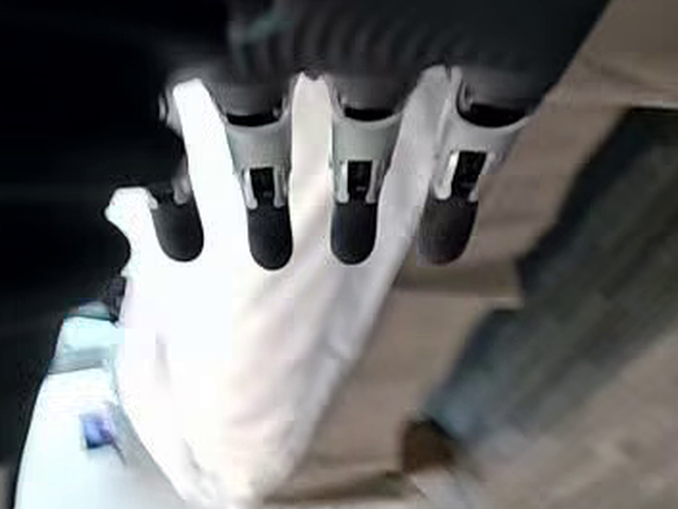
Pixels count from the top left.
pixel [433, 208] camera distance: 18.0 centimeters
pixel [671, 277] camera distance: 75.0 centimeters
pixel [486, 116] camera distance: 13.8 centimeters
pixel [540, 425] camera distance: 94.6 centimeters
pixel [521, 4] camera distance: 7.9 centimeters
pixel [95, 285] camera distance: 5.8 centimeters
